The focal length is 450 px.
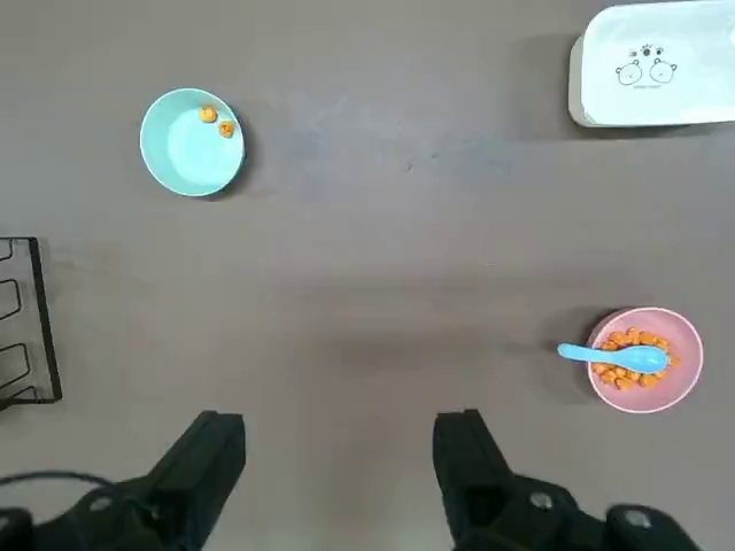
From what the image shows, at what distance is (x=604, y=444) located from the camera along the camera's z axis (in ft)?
2.016

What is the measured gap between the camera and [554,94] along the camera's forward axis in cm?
52.9

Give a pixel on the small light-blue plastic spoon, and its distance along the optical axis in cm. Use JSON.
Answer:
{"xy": [608, 356], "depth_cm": 53.0}

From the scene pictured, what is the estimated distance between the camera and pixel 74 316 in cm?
59.4

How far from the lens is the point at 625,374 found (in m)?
0.572

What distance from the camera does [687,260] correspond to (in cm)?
56.3

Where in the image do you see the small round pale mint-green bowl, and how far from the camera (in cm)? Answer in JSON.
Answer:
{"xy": [185, 149], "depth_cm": 54.5}

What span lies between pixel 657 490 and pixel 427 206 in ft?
1.713

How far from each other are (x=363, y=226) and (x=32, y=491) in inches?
24.49

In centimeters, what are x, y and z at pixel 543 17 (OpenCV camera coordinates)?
(20.1, -30.6, 51.3)

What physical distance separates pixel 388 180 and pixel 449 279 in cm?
14.8

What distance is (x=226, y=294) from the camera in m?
0.584

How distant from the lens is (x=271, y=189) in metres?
0.557

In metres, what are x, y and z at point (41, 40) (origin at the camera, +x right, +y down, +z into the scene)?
(-0.394, -0.287, 0.529)

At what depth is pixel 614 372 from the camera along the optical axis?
57.1 centimetres

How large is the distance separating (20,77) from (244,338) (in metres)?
0.418

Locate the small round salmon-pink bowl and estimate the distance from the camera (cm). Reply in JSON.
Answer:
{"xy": [678, 373], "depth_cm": 55.1}

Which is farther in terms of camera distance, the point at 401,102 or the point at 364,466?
the point at 364,466

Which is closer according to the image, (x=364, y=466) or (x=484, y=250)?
(x=484, y=250)
